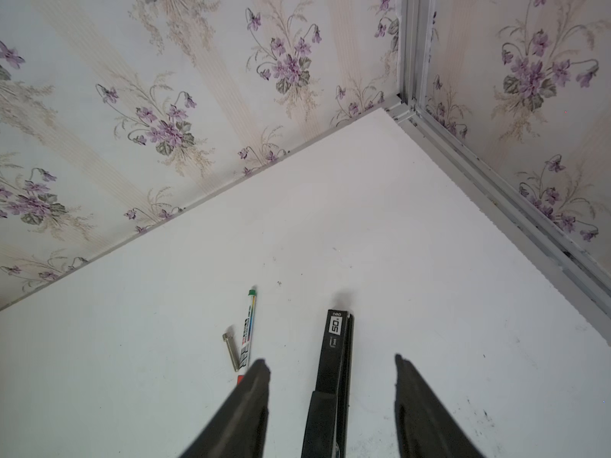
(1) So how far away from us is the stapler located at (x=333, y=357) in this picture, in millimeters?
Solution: 273 millimeters
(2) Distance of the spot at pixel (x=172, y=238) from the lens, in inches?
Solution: 18.7 inches
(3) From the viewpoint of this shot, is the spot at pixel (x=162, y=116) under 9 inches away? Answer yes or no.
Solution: no
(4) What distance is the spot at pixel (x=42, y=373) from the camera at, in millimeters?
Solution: 419 millimeters
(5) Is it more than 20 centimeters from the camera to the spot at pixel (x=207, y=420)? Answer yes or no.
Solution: yes
